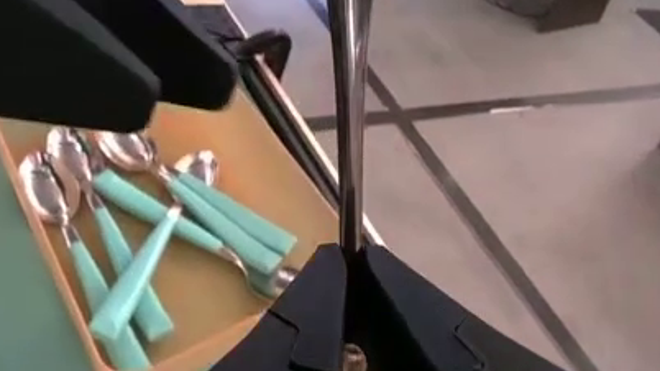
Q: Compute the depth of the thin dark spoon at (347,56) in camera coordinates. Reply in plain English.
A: Looking through the camera, the thin dark spoon at (347,56) is about 0.10 meters away.
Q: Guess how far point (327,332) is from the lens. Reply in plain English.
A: Point (327,332) appears at a camera distance of 0.07 meters.
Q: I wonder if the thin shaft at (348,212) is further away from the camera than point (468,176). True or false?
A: false
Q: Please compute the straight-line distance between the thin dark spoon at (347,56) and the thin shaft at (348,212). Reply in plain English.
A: The distance from the thin dark spoon at (347,56) to the thin shaft at (348,212) is 0.03 meters.
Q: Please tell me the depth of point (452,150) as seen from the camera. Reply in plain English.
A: Point (452,150) sits 2.04 meters from the camera.
